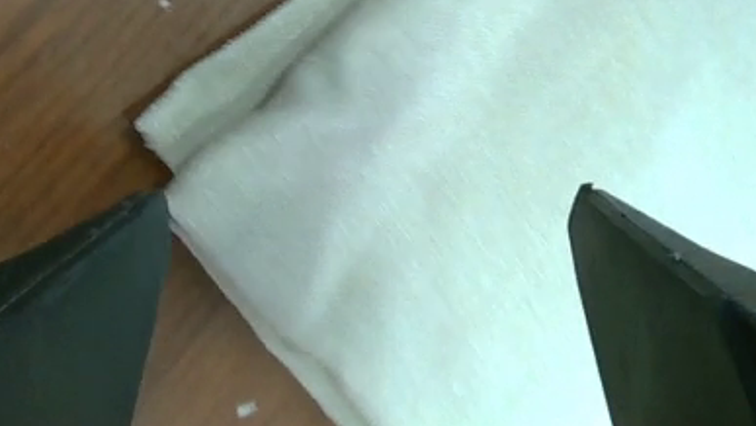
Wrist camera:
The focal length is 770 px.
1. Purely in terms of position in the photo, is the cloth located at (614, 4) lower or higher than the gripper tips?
Higher.
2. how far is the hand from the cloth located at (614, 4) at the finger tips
Approximately 5.2in.
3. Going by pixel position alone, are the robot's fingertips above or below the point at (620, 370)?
Above.
